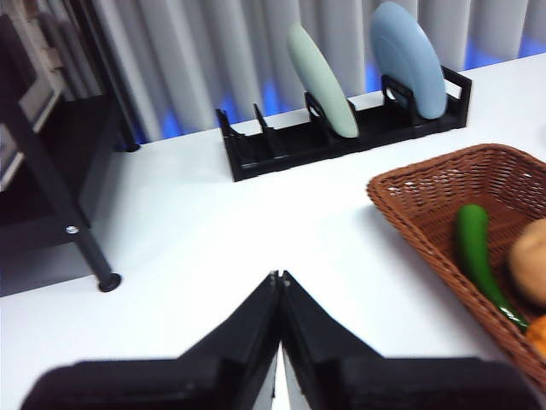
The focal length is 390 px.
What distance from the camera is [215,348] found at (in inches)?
3.22

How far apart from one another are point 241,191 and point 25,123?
0.30m

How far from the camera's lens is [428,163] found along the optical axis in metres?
0.46

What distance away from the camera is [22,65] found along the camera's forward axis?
0.51 metres

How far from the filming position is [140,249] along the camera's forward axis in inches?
19.95

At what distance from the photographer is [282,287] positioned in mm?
115

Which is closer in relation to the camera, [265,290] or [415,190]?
[265,290]

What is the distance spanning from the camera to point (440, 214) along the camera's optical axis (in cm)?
47.4

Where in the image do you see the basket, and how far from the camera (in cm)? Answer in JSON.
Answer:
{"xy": [438, 229], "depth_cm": 45.5}

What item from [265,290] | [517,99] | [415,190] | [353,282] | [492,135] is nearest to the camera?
[265,290]

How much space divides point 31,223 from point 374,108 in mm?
574

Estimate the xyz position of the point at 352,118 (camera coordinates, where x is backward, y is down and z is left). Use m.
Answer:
(-0.594, -0.134, -0.112)

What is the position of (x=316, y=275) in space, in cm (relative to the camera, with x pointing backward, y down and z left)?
(-43.2, 7.8, -4.2)

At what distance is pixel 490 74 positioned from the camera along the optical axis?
826mm

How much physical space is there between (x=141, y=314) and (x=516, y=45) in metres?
0.94

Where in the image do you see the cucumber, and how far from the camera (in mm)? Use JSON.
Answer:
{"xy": [478, 256], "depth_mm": 382}

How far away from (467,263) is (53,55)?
2.145 feet

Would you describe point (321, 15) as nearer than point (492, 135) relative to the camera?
No

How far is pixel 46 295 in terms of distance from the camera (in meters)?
0.46
